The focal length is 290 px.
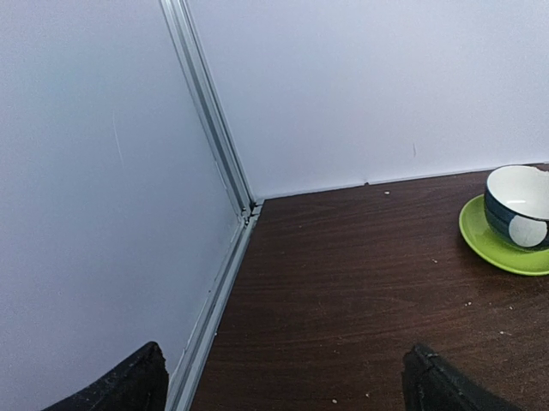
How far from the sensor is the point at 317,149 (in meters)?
0.470

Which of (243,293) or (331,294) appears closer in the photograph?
(331,294)

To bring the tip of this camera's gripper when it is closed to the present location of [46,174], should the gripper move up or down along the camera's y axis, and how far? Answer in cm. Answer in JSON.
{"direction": "up", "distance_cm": 8.4}

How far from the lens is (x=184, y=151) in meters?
0.380

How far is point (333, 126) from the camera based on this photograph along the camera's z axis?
1.462 feet

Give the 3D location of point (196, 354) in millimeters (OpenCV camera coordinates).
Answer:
(-89, 147, 270)

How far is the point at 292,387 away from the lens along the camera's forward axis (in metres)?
0.212

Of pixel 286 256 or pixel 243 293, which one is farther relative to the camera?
pixel 286 256

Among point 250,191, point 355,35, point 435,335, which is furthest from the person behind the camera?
point 250,191

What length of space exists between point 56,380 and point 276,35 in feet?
1.590

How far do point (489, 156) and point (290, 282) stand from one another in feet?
1.346

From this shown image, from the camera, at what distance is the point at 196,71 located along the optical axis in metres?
0.405

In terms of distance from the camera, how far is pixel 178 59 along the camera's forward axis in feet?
1.255

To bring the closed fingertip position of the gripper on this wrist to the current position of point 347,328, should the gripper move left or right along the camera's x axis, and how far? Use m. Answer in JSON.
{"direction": "right", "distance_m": 0.060}

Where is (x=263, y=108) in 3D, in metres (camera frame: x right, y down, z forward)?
(-0.029, -0.172, 0.447)

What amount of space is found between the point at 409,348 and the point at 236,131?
413mm

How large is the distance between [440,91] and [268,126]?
0.946 ft

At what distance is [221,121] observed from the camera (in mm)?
456

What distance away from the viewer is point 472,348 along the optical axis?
189 millimetres

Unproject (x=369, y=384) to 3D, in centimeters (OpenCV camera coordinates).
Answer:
(7.0, 13.6, 19.6)

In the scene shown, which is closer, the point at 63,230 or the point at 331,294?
the point at 63,230

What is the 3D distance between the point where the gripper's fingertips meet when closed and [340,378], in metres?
0.148

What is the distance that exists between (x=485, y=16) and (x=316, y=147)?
0.367 metres

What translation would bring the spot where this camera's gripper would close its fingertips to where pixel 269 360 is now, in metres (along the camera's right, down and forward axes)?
(-0.012, 0.080, 0.147)

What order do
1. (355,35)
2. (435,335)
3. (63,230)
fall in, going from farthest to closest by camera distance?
(355,35) → (435,335) → (63,230)

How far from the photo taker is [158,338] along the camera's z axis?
26.2 centimetres

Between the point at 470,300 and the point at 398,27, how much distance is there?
1.245ft
